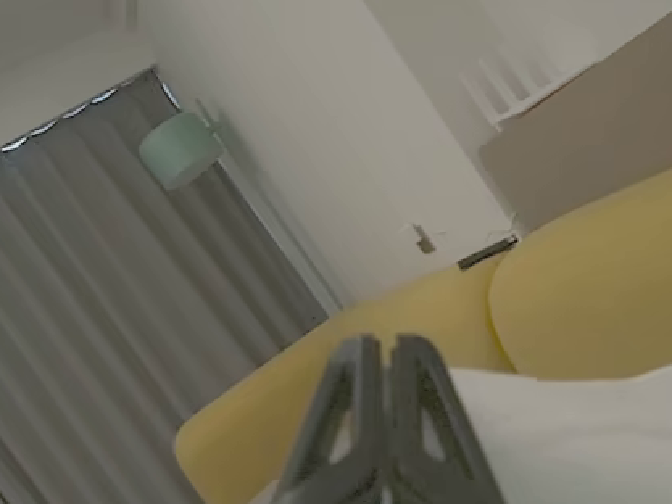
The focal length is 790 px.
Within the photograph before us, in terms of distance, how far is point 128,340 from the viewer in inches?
135.71

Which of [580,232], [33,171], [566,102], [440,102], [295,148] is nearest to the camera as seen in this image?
[580,232]

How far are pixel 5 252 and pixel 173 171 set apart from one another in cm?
87.8

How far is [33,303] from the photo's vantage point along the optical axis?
3391 millimetres

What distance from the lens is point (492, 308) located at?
1584 mm

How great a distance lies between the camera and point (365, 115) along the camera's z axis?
2.22 meters

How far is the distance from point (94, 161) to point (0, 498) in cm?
148.1

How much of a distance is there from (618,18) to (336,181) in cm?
122.3

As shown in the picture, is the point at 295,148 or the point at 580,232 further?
the point at 295,148

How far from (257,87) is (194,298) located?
113.9 centimetres

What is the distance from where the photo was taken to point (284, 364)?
9.098 feet

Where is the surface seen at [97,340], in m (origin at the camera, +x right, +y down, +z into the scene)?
(-1.020, 0.383, 3.419)

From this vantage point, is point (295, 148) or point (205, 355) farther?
point (205, 355)

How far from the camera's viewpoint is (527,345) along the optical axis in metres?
1.50

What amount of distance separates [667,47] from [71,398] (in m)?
2.85

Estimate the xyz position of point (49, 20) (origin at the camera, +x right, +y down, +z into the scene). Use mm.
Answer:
(-1172, -951, 3333)

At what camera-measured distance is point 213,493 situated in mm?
2663

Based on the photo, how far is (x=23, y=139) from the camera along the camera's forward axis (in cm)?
351.0

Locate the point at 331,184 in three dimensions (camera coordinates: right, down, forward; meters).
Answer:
(-0.013, -0.232, 2.726)

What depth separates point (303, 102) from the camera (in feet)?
8.27

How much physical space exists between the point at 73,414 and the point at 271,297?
38.91 inches

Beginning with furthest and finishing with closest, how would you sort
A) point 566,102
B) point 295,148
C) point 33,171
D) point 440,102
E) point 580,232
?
1. point 33,171
2. point 295,148
3. point 440,102
4. point 566,102
5. point 580,232

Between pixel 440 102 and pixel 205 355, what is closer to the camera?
pixel 440 102
